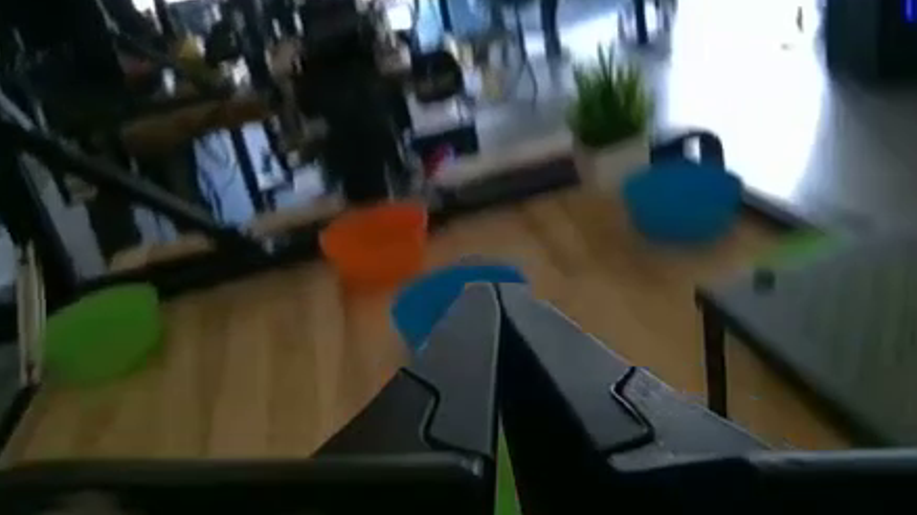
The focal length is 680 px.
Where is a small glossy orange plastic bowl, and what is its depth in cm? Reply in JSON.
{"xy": [375, 237], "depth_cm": 73.8}
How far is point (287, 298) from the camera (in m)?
0.726
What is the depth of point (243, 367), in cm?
61.9
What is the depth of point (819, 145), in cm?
284.8
